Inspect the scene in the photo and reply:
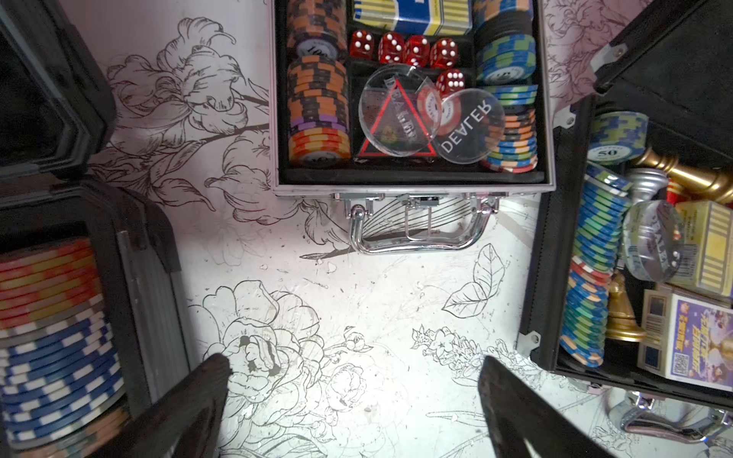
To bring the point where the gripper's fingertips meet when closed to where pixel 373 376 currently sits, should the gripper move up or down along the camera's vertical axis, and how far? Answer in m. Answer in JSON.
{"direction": "down", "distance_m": 0.056}

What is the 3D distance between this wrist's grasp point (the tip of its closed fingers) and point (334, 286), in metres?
0.10

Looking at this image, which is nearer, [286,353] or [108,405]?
[108,405]

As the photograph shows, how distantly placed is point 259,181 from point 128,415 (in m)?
0.13

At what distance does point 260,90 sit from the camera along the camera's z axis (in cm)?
18.7

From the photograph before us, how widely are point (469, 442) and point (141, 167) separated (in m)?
0.31

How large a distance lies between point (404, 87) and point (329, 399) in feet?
0.72

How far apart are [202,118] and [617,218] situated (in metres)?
0.31

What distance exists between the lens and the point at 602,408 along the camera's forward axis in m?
0.23

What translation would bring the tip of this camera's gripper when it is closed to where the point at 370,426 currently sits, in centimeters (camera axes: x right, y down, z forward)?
(1.1, 8.9, 9.5)

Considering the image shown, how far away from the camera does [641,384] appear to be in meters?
0.20

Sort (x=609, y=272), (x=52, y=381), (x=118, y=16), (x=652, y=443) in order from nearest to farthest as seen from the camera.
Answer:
(x=52, y=381) < (x=118, y=16) < (x=609, y=272) < (x=652, y=443)

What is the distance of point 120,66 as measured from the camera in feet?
0.56

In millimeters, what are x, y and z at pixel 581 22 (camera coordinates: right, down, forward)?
(217, -180, 245)

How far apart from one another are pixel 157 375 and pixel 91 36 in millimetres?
206

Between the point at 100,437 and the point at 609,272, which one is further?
the point at 609,272

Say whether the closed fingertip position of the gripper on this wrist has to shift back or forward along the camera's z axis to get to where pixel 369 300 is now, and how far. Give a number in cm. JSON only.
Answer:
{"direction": "forward", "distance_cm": 9.9}

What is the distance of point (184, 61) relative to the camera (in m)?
0.18

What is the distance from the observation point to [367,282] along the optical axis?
195 millimetres

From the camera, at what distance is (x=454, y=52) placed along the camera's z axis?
19.6cm

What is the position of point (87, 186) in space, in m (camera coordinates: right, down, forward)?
(-0.126, -0.017, 0.121)

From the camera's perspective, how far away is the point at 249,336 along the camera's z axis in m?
0.18

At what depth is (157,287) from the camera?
138mm

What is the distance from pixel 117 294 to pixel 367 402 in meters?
0.17

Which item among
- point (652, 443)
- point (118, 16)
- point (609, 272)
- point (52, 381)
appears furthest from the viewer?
point (652, 443)

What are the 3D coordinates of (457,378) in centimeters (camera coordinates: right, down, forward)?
(8.1, 11.5, 20.4)

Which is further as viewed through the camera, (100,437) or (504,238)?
(504,238)
